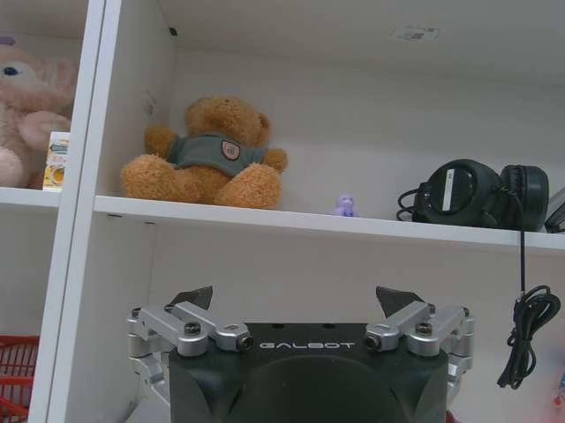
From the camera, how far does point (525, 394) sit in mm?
630

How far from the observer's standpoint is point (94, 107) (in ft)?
1.328

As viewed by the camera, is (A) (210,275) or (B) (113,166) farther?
(A) (210,275)

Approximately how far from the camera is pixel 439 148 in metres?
0.669

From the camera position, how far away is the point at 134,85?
48.0 centimetres

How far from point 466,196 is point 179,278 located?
47.9cm

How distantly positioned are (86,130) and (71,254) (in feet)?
0.473

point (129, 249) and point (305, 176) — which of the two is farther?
point (305, 176)

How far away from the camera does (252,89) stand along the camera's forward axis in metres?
0.662

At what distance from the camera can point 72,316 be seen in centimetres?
38.1

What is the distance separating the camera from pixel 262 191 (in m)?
0.437

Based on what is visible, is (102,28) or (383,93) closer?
(102,28)

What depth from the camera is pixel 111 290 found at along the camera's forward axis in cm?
46.3

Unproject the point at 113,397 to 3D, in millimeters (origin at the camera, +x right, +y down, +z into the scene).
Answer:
(-239, 268, 499)

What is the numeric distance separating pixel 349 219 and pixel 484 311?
42.3 centimetres

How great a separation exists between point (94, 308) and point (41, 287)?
275 millimetres

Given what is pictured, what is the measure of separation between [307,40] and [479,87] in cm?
36.3

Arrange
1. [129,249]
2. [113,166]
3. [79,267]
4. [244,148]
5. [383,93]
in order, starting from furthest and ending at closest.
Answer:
[383,93] > [244,148] > [129,249] > [113,166] > [79,267]

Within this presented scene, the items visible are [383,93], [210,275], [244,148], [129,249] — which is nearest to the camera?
[129,249]

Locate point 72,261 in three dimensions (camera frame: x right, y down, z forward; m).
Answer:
(-0.231, 0.053, 0.387)

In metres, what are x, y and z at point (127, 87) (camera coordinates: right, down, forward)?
(-0.200, -0.169, 0.458)

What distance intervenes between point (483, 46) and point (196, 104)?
0.496m

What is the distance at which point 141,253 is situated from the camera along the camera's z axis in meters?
0.566
